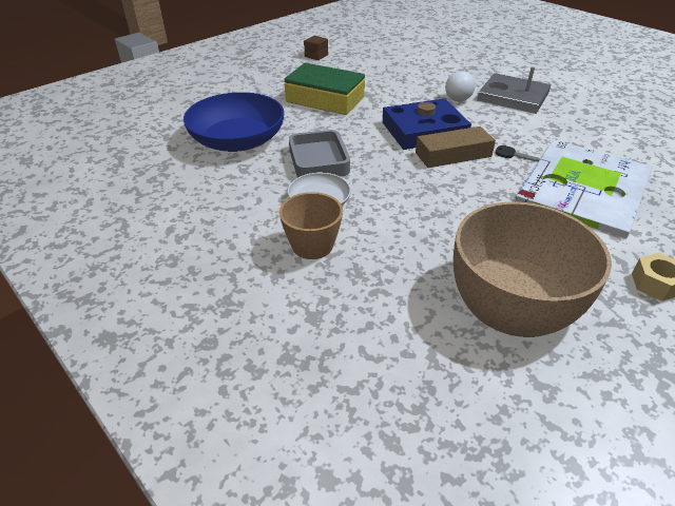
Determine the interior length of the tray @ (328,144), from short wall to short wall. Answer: Roughly 7 centimetres
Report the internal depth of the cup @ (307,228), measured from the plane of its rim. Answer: Roughly 4 centimetres
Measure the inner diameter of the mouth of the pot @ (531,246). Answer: Roughly 12 centimetres
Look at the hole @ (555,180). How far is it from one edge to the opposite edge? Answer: Roughly 3 centimetres
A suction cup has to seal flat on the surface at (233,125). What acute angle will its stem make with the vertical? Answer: Roughly 0°
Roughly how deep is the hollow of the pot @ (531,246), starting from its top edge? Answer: Roughly 6 centimetres
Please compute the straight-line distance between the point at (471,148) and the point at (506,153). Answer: Roughly 5 centimetres
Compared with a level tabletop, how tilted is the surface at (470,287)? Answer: Roughly 85°
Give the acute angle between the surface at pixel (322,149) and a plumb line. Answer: Roughly 90°
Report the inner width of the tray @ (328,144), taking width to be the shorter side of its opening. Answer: Roughly 6 centimetres
